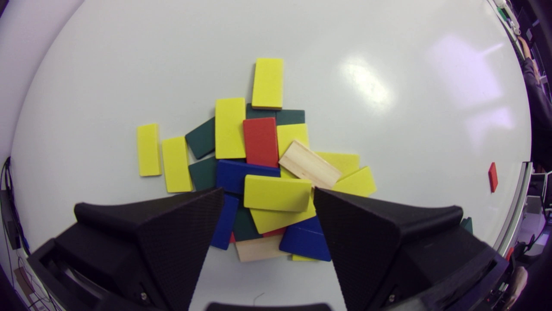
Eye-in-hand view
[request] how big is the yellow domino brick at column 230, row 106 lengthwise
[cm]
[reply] ~4.1cm
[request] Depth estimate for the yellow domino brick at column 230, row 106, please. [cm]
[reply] ~13.2cm
